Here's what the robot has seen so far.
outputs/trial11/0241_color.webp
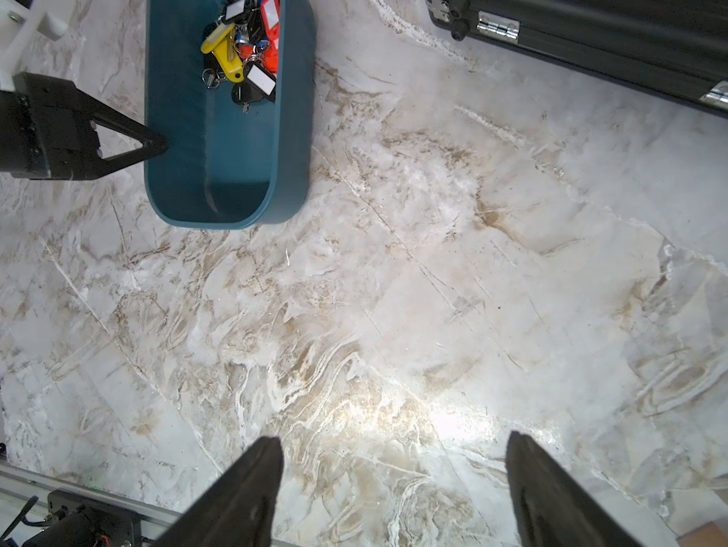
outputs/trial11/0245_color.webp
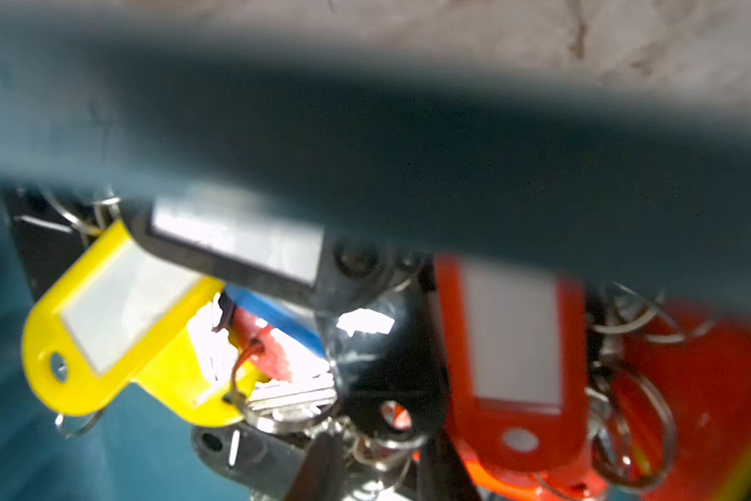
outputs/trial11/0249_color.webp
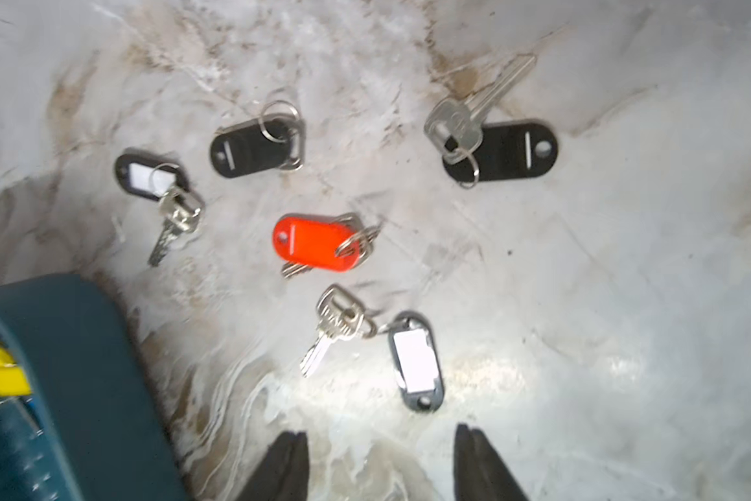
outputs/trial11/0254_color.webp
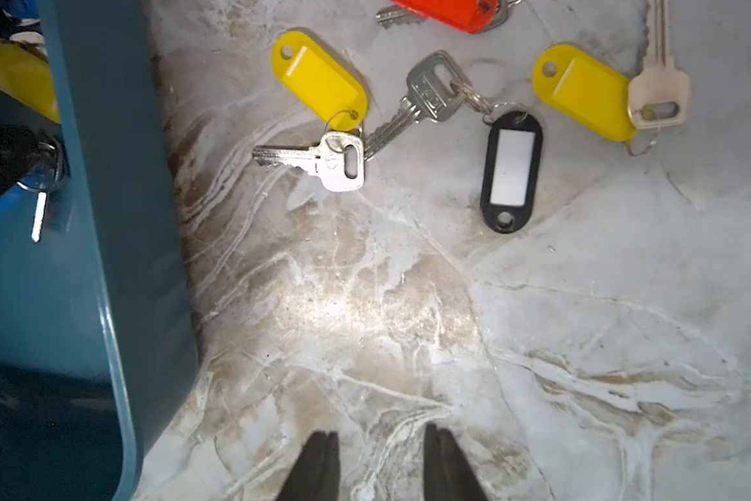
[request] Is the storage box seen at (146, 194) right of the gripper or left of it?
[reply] left
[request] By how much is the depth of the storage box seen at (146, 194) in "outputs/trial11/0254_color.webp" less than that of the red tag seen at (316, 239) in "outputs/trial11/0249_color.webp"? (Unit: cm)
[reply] 4.1 cm
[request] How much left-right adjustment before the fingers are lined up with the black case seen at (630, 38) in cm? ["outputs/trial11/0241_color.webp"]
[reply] right: 14.6 cm
